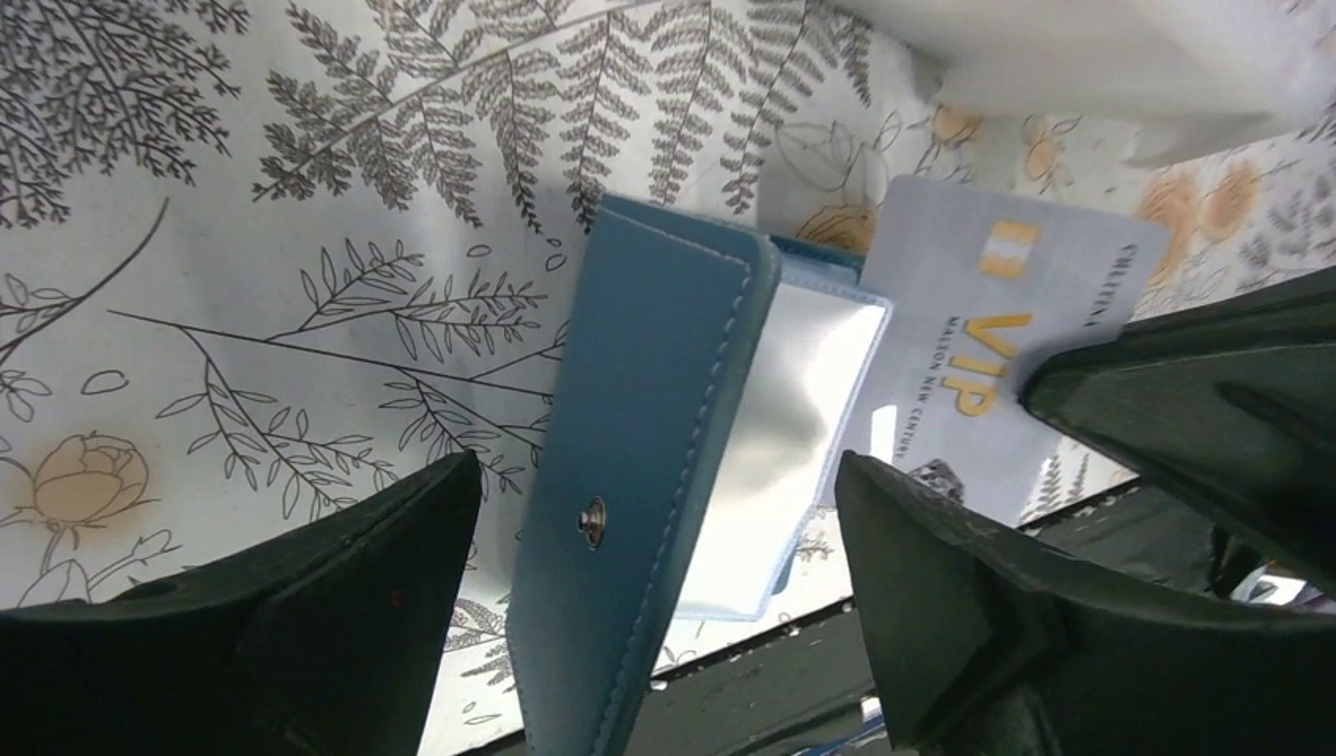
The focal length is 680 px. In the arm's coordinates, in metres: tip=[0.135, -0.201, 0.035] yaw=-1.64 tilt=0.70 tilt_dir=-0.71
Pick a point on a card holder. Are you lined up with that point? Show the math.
Card holder: pixel (684, 274)
Going straight down, the gripper lands at: (616, 429)
Error right in the picture ≈ -0.007 m, ignoring height (the point only appears right of the landing spot because of the viewpoint)
Error up in the picture ≈ 0.048 m
Picture right, in the arm's axes = (cos(yaw), sin(yaw)) = (cos(-1.64), sin(-1.64)) = (-0.069, -0.998)
Picture up, in the arm's axes = (-sin(yaw), cos(yaw)) = (0.998, -0.069)
Move = error right * picture right + error up * picture up = -0.007 * (-0.069, -0.998) + 0.048 * (0.998, -0.069) = (0.048, 0.004) m
Goal = tip + move = (0.135, -0.201) + (0.048, 0.004) = (0.183, -0.197) m
Length of the move = sqrt(0.048^2 + 0.004^2) = 0.048 m
Lined up (within 0.02 m)? 0.048 >= 0.02, so no
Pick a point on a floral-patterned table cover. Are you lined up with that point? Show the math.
Floral-patterned table cover: pixel (308, 174)
Going straight down, the gripper lands at: (616, 429)
Error right in the picture ≈ -0.060 m
Error up in the picture ≈ 0.063 m
Picture right, in the arm's axes = (cos(yaw), sin(yaw)) = (cos(-1.64), sin(-1.64)) = (-0.069, -0.998)
Picture up, in the arm's axes = (-sin(yaw), cos(yaw)) = (0.998, -0.069)
Move = error right * picture right + error up * picture up = -0.060 * (-0.069, -0.998) + 0.063 * (0.998, -0.069) = (0.067, 0.056) m
Goal = tip + move = (0.135, -0.201) + (0.067, 0.056) = (0.202, -0.145) m
Length of the move = sqrt(0.067^2 + 0.056^2) = 0.087 m
Lined up (within 0.02 m)? 0.087 >= 0.02, so no
